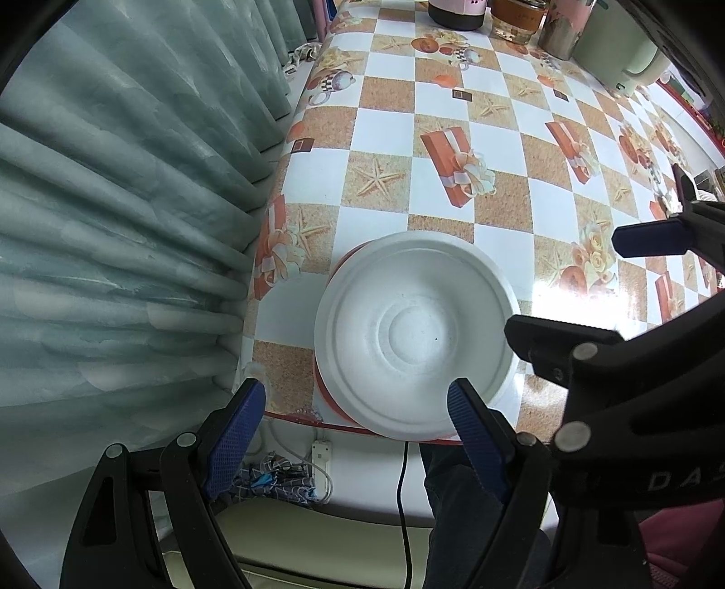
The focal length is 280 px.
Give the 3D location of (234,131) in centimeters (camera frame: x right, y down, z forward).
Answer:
(-34.9, -51.0, 62.9)

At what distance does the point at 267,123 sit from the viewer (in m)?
0.762

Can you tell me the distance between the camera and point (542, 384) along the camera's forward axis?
0.195m

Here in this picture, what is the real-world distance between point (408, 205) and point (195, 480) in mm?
235

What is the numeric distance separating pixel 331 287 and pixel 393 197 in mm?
112

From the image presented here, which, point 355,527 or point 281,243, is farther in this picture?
point 355,527

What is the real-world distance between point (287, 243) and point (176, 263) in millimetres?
556

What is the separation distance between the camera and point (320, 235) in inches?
9.13

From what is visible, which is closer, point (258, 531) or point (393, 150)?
point (393, 150)

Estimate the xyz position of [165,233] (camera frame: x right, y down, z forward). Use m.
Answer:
(-0.455, -0.178, 0.536)

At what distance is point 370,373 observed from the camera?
18.5 centimetres

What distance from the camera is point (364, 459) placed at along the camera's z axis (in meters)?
0.679

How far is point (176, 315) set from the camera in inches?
25.55

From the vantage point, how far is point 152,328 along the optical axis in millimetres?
590

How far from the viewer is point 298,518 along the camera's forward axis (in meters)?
0.561

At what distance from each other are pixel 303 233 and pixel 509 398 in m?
0.226

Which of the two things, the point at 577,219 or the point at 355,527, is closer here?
the point at 577,219

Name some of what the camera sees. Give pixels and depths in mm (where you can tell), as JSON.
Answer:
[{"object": "table", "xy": [498, 149], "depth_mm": 219}, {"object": "red bowl", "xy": [330, 403]}, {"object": "white bowl", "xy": [415, 335], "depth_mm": 197}]
